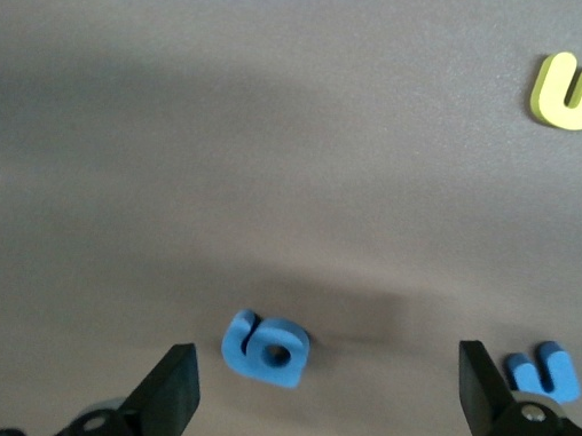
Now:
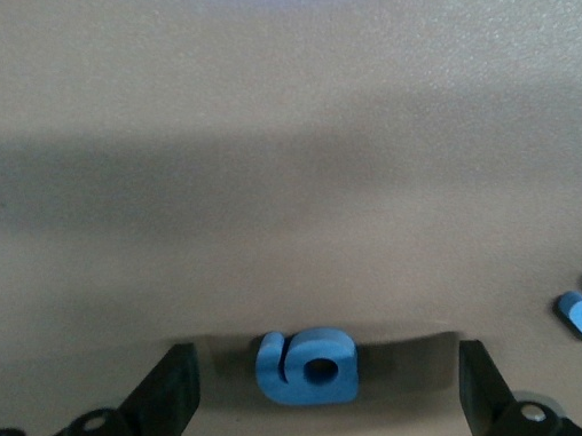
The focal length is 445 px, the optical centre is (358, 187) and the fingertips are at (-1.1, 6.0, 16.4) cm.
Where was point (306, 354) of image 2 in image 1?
[269, 339]
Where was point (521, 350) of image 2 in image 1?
[433, 396]
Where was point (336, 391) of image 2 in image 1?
[282, 376]
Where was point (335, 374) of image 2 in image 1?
[286, 363]
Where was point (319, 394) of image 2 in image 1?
[268, 373]
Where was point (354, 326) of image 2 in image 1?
[314, 329]
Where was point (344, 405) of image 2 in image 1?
[285, 388]
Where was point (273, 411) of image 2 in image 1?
[226, 372]
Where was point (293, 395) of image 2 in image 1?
[247, 367]
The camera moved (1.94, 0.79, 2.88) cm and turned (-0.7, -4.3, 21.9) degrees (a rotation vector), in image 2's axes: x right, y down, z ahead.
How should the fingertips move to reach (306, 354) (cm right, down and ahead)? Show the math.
Match in image 1: (269, 339)
Lens distortion: small
Without the rotation = (269, 339) rotated by (0.7, 4.3, -21.9) degrees = (364, 348)
Parallax in x = 364 - 306 = 58 px
Pixels from centre = 364 - 358 = 6 px
Depth = (focal length * move right - pixels from centre * move ahead) / parallax = (445 * 1.94 - 6 * 2.88) / 58 = (863.3 - 17.28) / 58 = 846.02 / 58 = 14.6 cm
Right of the camera = (x - centre x) * depth / focal length = (306 - 358) * 14.6 / 445 = -1.7 cm
Down from the camera = (y - centre y) * depth / focal length = (354 - 187) * 14.6 / 445 = 5.5 cm
Offset = (right, down, depth) - fingertips = (-1.7, 5.5, 14.6) - (-1.1, 6.0, 16.4) = (-0.6, -0.5, -1.8) cm
Would closing now pinch that exact spot? yes
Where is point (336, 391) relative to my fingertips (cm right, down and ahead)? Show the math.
Match in image 1: (282, 376)
Lens distortion: small
Without the rotation = (282, 376) rotated by (0.7, 4.3, -21.9) degrees = (389, 377)
Parallax in x = 389 - 336 = 53 px
Pixels from centre = 389 - 358 = 31 px
Depth = (focal length * move right - pixels from centre * move ahead) / parallax = (445 * 1.94 - 31 * 2.88) / 53 = (863.3 - 89.28) / 53 = 774.02 / 53 = 14.6 cm
Right of the camera = (x - centre x) * depth / focal length = (336 - 358) * 14.6 / 445 = -0.7 cm
Down from the camera = (y - centre y) * depth / focal length = (391 - 187) * 14.6 / 445 = 6.7 cm
Offset = (right, down, depth) - fingertips = (-0.7, 6.7, 14.6) - (-1.1, 6.0, 16.4) = (0.4, 0.7, -1.8) cm
Would closing now pinch that exact spot? yes
